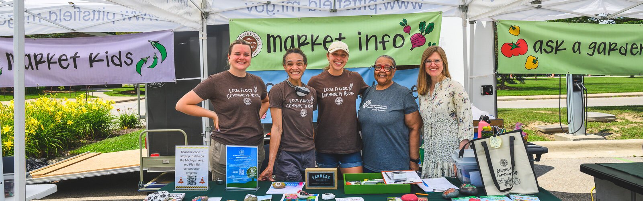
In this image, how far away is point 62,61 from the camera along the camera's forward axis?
13.3 feet

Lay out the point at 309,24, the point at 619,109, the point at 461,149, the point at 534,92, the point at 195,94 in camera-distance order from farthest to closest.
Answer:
1. the point at 534,92
2. the point at 619,109
3. the point at 309,24
4. the point at 195,94
5. the point at 461,149

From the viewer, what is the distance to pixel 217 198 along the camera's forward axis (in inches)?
80.9

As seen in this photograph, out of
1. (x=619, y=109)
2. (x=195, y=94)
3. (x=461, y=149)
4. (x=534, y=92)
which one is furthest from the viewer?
(x=534, y=92)

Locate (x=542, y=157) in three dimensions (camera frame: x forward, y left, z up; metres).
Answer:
(6.04, -3.61, -0.94)

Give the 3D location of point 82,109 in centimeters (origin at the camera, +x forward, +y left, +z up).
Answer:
(799, 517, -19)

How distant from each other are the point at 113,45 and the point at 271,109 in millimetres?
2497

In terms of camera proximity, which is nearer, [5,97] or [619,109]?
[619,109]

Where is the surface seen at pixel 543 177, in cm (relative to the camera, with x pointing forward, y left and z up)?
(493, -297, -102)

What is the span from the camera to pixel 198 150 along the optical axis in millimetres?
2219

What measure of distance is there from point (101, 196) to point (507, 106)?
12.7 metres

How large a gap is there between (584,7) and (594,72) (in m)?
0.70

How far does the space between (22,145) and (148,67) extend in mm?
2278

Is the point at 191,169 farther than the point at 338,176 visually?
No

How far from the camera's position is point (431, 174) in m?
2.66

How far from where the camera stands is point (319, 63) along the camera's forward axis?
401cm

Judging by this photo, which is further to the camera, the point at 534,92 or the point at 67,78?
the point at 534,92

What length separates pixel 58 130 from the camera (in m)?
6.78

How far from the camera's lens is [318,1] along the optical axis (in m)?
4.07

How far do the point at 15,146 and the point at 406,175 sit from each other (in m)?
2.06

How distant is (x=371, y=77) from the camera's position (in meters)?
4.10

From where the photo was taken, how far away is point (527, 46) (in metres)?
3.88

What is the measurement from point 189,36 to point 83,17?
1.10 metres
